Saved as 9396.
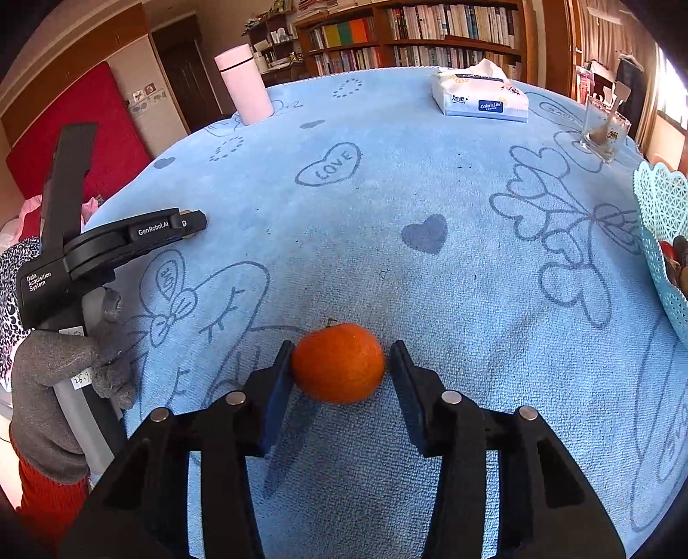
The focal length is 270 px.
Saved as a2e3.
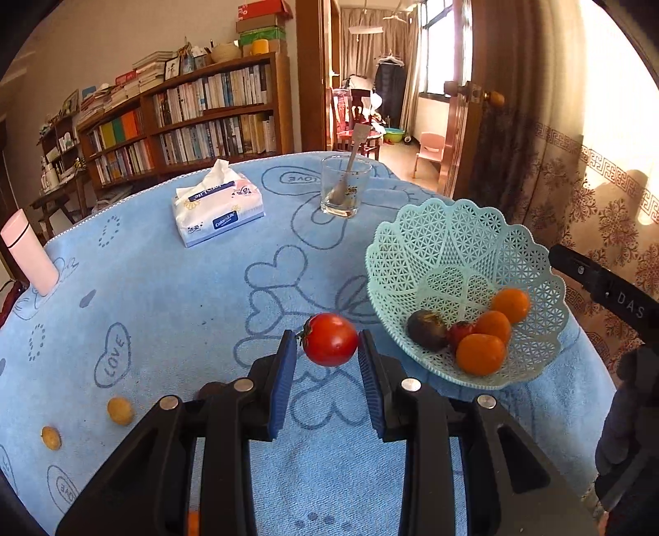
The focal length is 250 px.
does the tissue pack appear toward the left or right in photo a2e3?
Left

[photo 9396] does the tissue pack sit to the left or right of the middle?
Right

